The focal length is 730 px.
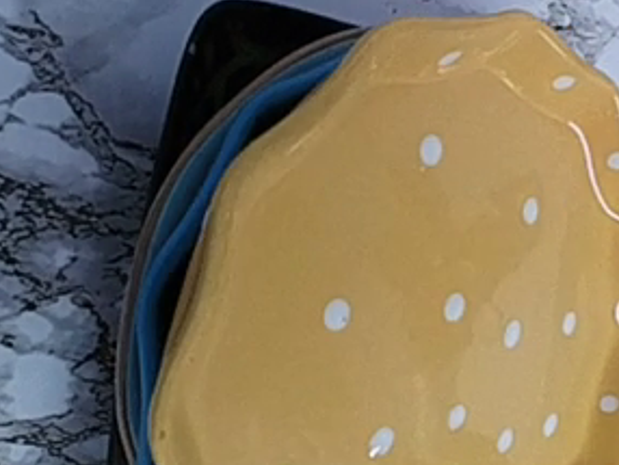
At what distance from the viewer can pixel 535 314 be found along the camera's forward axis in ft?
0.738

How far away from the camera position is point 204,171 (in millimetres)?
180

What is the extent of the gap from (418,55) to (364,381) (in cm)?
8.3

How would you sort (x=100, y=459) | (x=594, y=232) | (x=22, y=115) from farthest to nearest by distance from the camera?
(x=594, y=232), (x=100, y=459), (x=22, y=115)

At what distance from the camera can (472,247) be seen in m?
0.204

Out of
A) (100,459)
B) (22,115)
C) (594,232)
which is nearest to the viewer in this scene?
(22,115)

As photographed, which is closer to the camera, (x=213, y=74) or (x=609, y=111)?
(x=213, y=74)

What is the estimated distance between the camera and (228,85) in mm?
202

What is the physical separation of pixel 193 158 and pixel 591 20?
211 mm

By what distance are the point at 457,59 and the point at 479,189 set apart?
3.9cm

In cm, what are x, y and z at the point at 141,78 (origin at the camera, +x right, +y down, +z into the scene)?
(-5.0, -4.5, 20.9)

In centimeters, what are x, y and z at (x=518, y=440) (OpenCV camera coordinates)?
(6.8, 6.9, 22.8)

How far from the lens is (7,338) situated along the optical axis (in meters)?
0.198

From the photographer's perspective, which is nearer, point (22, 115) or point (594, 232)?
point (22, 115)

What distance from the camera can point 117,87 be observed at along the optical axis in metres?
0.206

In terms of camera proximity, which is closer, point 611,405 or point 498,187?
point 498,187

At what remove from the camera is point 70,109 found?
0.200 metres

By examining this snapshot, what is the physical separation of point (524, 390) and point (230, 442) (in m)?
0.109

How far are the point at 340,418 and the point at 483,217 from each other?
0.070 metres

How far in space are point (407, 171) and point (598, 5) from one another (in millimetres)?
180

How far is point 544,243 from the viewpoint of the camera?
0.733 ft

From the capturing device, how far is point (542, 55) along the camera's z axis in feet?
0.646

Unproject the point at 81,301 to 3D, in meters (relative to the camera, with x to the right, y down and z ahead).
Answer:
(-0.067, 0.021, 0.207)
